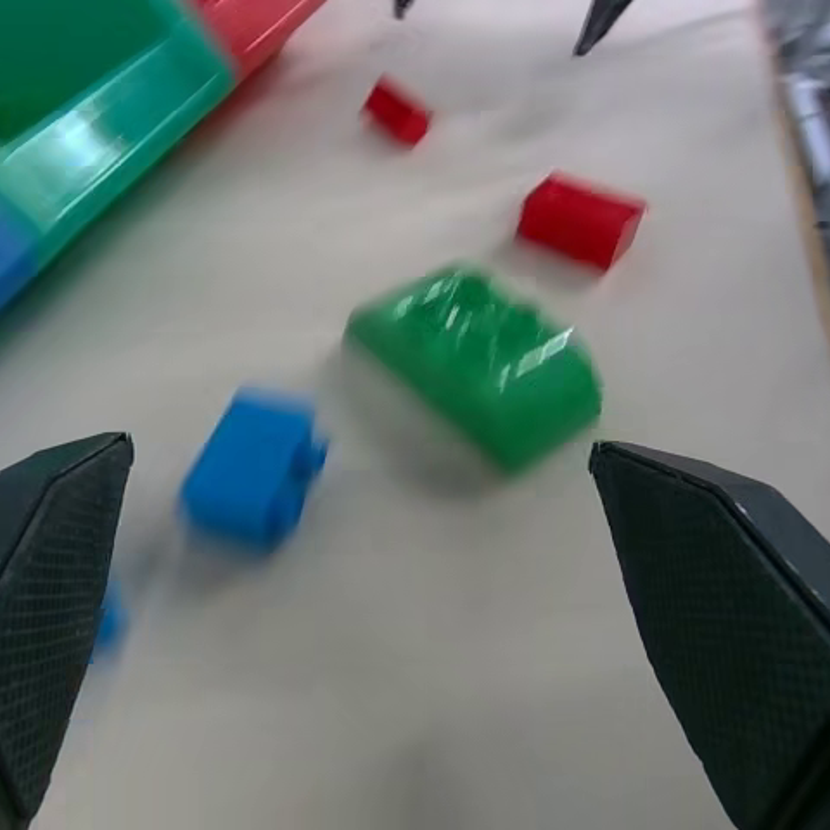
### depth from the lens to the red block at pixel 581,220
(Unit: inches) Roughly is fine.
Around 8in.

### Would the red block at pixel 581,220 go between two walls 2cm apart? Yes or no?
no

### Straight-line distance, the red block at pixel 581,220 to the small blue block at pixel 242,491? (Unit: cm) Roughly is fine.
The distance is about 14cm.

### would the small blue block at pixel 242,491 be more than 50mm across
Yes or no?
no

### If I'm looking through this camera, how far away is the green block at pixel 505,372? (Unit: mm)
Close to 160mm.

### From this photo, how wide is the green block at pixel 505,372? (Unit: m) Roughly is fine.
Looks like 0.04m.

